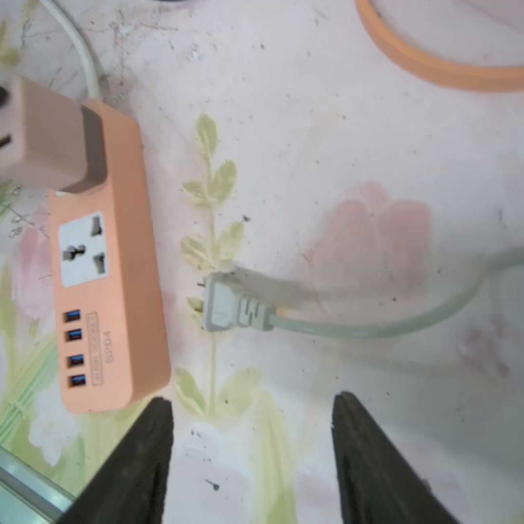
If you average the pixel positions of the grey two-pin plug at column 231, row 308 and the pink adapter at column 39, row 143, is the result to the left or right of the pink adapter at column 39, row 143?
right
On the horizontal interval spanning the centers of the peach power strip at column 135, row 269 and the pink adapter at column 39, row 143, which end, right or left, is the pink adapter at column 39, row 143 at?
left
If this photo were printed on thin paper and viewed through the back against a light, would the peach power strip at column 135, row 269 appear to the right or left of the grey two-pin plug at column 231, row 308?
right
